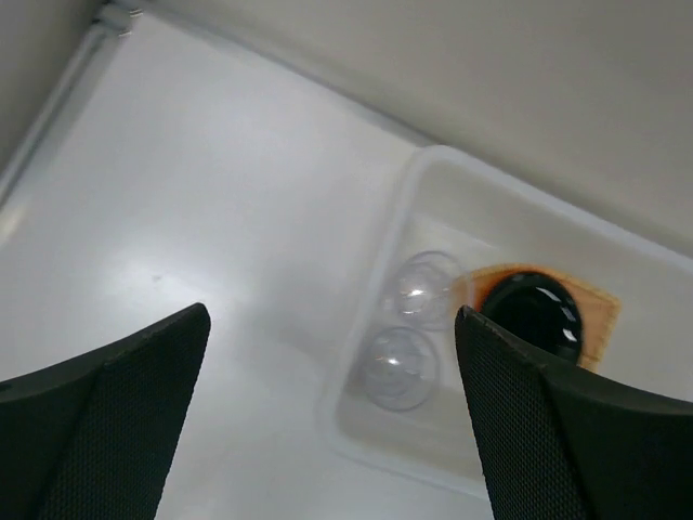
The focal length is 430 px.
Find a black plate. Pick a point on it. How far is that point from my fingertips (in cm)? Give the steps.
Where the fingertips would meet: at (329, 311), depth ~ 14.9 cm
Black plate: at (527, 302), depth ~ 52.2 cm
Ahead = object depth - fingertip depth = 52.2 - 14.9 = 37.3 cm
Right of the fingertips ~ 22.9 cm
Down from the fingertips ~ 3.1 cm
Total distance = sqrt(ahead**2 + right**2 + down**2) = sqrt(37.3**2 + 22.9**2 + 3.1**2) = 43.9 cm
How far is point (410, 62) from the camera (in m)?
0.425
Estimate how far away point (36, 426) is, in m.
0.067
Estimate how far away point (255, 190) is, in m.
0.503
